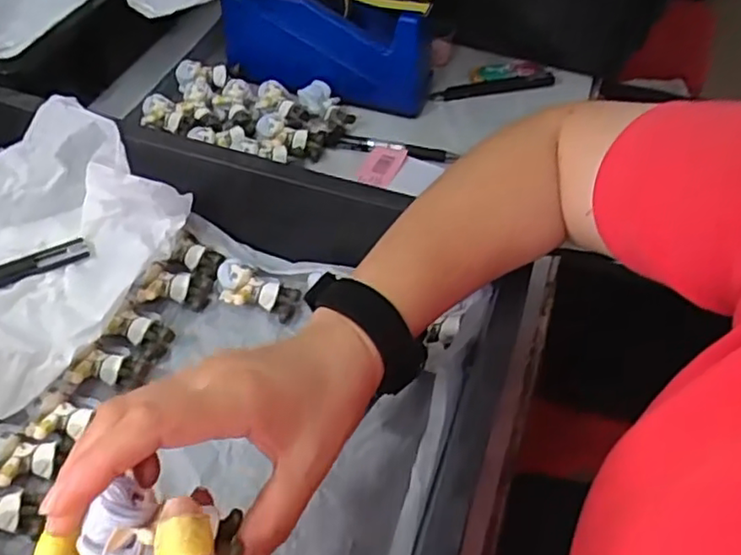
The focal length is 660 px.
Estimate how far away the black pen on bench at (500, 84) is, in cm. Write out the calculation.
Edges: (429, 97), (555, 78)
Physical size ≈ 12.4 cm
Apparent size = sqrt((555 - 429)^2 + (97 - 78)^2) = 127 px
Depth = focal length * physical size / apparent size = 660 * 12.4 / 127 = 64.4 cm
